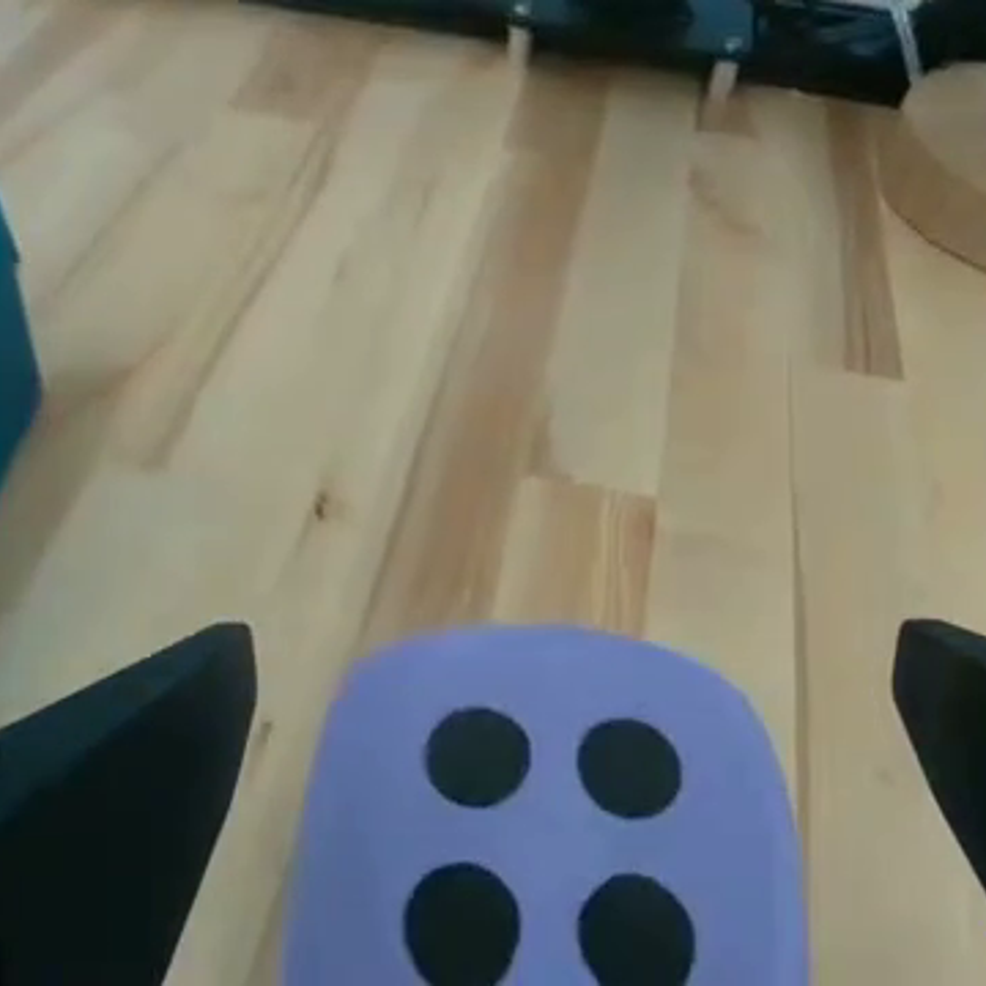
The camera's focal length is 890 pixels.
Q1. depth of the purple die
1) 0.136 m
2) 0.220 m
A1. 1)

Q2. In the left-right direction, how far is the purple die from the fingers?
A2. left: 0.003 m

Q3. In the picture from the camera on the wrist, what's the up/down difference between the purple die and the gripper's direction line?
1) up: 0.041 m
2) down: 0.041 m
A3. 2)

